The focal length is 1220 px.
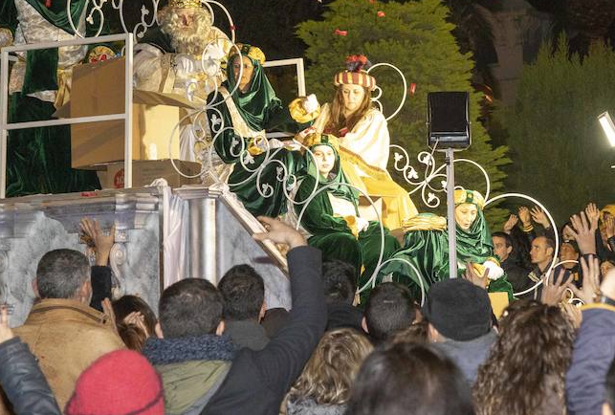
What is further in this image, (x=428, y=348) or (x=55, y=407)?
(x=55, y=407)

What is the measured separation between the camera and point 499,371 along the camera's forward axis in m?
4.06

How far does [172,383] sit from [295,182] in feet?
21.3

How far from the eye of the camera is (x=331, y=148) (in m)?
10.9

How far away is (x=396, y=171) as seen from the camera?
56.7ft

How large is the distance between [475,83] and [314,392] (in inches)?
793

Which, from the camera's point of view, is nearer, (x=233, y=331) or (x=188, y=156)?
(x=233, y=331)

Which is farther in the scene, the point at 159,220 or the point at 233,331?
the point at 159,220

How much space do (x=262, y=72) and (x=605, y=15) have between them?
42.1 ft

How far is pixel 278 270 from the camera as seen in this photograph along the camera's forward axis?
10.3 meters

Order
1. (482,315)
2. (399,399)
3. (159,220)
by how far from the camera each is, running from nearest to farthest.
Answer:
(399,399), (482,315), (159,220)

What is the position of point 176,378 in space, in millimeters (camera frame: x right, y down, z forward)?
(-441, 575, 4151)

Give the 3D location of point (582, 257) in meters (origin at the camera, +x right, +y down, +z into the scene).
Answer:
(1.17, 0.21, 5.17)

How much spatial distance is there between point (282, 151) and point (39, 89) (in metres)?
2.12

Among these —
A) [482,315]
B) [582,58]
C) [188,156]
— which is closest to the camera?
[482,315]

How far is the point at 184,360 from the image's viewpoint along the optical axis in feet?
13.9

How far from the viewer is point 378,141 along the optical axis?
38.9ft

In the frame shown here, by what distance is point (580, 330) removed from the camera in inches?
147

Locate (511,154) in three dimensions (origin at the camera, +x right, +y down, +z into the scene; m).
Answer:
(3.66, -0.95, 21.93)

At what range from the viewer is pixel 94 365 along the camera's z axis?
3320 millimetres

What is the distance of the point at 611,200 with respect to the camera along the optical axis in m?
19.9

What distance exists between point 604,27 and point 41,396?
20.0m

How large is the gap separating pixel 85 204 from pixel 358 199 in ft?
9.36
